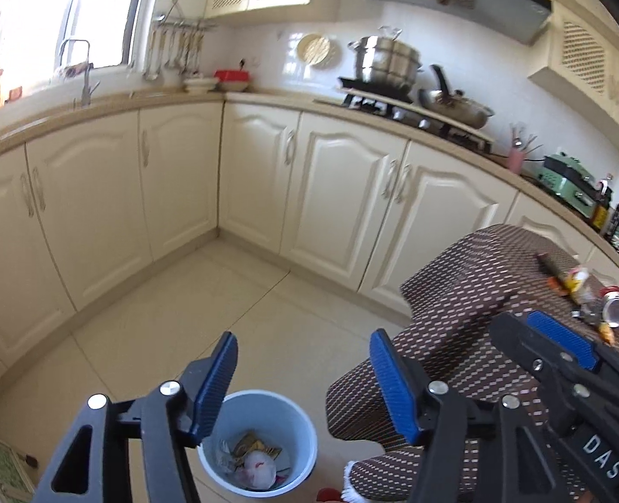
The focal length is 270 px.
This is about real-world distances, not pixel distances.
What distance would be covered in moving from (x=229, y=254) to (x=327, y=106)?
2.849 feet

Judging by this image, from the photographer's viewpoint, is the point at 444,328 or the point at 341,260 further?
the point at 341,260

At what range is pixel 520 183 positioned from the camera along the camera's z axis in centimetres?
62.1

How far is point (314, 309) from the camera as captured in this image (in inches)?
43.97

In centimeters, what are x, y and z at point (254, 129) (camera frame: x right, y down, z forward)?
(-22.6, -51.5, 101.3)

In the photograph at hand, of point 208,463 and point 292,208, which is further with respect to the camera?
point 292,208

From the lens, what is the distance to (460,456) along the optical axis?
1.69 inches

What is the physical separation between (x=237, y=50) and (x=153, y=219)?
53.47 inches

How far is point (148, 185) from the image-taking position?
866mm

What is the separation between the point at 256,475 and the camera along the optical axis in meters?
0.479

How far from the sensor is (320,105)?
0.842 m

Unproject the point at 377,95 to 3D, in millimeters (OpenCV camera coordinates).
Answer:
(268, -613, 879)

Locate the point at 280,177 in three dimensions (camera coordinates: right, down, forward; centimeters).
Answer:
(-11.9, -30.6, 106.2)

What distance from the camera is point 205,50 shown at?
1241 millimetres

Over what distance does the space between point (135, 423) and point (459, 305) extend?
0.331 metres

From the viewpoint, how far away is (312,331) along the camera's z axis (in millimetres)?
1015

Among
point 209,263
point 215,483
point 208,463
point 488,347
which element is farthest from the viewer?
point 209,263

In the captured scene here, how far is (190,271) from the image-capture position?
1166 millimetres

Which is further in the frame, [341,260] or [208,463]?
[341,260]

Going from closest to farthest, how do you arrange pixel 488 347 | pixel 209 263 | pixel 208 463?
1. pixel 488 347
2. pixel 208 463
3. pixel 209 263

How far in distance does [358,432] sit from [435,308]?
0.325 metres

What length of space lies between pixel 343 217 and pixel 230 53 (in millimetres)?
1496

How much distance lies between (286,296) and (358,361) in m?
0.425
